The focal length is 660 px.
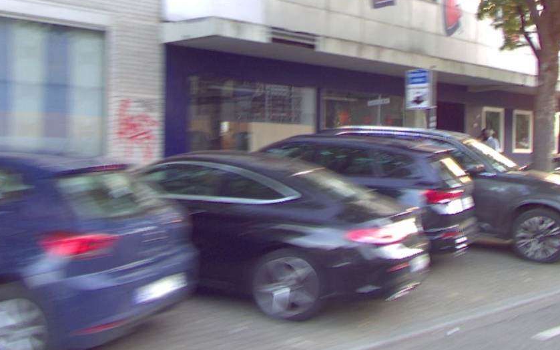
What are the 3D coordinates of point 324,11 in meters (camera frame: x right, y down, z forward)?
(0.97, -3.49, 14.67)

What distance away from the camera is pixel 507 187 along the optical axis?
968cm

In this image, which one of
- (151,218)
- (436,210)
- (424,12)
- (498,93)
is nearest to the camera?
(151,218)

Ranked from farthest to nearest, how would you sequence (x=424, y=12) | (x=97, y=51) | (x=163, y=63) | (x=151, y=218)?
(x=424, y=12)
(x=163, y=63)
(x=97, y=51)
(x=151, y=218)

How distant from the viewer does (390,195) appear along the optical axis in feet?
21.8

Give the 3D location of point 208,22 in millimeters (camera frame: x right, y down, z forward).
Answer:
(-1187, -2424, 10815)

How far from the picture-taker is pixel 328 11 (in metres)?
14.8

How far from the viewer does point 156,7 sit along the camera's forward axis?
1177 cm

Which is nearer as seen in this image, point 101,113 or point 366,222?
point 366,222

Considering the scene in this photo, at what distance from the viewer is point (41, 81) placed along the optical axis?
34.4 ft

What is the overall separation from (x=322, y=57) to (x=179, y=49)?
331 cm

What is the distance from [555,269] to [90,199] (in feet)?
21.4

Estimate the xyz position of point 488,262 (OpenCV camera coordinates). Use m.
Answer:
(2.74, 1.10, 9.01)

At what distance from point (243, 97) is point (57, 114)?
6818mm

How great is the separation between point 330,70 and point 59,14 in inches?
257

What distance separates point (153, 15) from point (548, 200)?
709cm

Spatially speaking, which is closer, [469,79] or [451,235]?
[451,235]

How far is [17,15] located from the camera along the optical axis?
10003 millimetres

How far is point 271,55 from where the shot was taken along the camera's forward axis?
13.6m

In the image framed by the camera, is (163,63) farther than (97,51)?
Yes

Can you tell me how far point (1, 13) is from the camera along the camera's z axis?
32.3 feet

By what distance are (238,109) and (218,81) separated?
17.8ft

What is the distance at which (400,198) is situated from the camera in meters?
6.76
